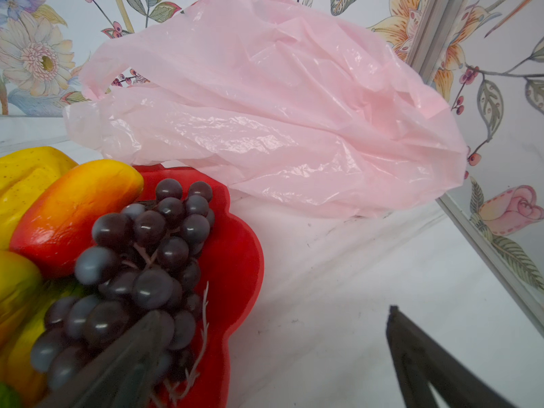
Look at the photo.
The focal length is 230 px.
Prompt: Which sits in front relative to the camera, the spot at <513, 260> or the spot at <1, 176>?
Response: the spot at <1, 176>

Prompt: Estimate depth: the spot at <41, 160>.
Response: 162 millimetres

Prompt: For this image, is the spot at <190, 291> less than 300 millimetres away from the camera?
Response: yes

Prompt: Which one's further back, the spot at <295, 248> or the spot at <389, 164>?
Response: the spot at <295, 248>

Prompt: Judge whether the spot at <269, 176> lies more than 300 millimetres away from the camera.
Response: no

Prompt: Please estimate how far the spot at <190, 291> lies from the spot at <41, 160>.
Response: 140 millimetres

